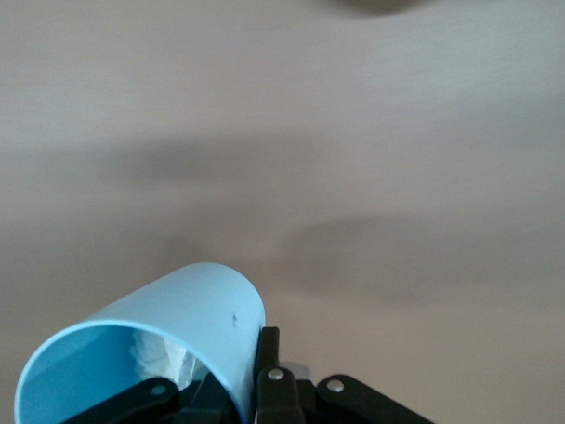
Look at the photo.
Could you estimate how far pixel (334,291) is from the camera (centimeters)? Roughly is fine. 27
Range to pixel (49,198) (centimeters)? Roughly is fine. 27
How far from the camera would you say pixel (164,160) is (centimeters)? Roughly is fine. 26
